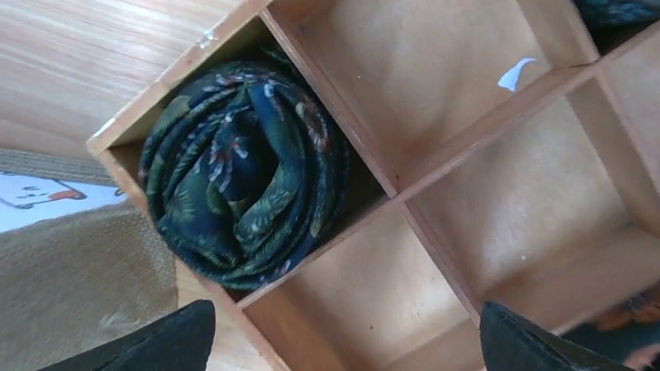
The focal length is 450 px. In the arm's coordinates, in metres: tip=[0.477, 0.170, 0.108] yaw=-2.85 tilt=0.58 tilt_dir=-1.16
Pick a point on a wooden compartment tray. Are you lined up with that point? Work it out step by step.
Wooden compartment tray: at (547, 198)
Where the gripper would land: (364, 245)
Offset right in the image ≈ 0.086 m
Offset up in the image ≈ 0.027 m
Image right, in the arm's axes = (cos(yaw), sin(yaw)) = (cos(-2.85), sin(-2.85)) = (-0.958, -0.287)
Image up, in the arm's axes = (-sin(yaw), cos(yaw)) = (0.287, -0.958)
Move = offset right · image right + offset up · image up = 0.086 · (-0.958, -0.287) + 0.027 · (0.287, -0.958) = (-0.075, -0.051) m
New position = tip + move = (0.477, 0.170) + (-0.075, -0.051) = (0.402, 0.119) m
Length of the move = √((-0.075)² + (-0.051)²) = 0.091 m
Lined up (within 0.02 m)? 0.091 ≥ 0.02, so no
